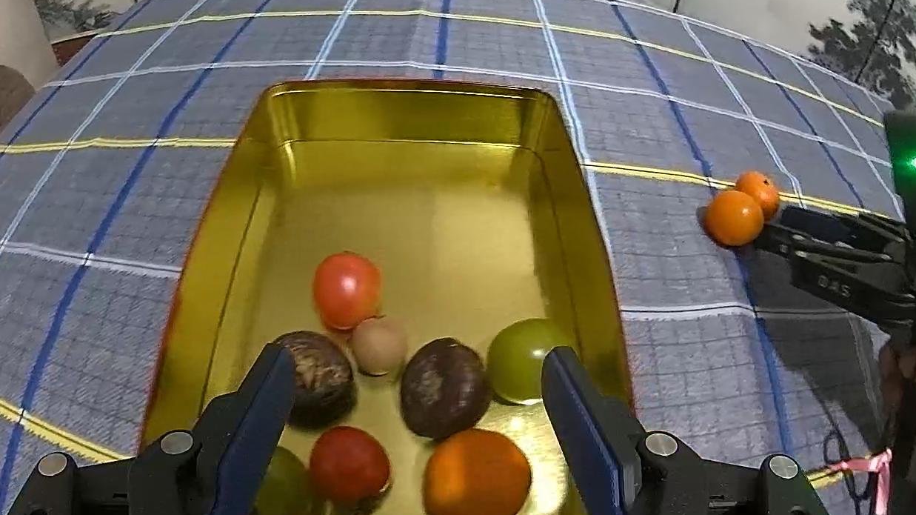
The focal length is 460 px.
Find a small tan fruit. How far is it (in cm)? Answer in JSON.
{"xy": [379, 344], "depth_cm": 18.2}
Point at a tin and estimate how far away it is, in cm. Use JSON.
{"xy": [415, 100], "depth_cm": 26.8}
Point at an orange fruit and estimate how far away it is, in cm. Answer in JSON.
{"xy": [477, 480], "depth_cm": 13.9}
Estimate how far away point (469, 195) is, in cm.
26.5
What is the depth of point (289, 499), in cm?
13.7
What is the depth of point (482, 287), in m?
0.226
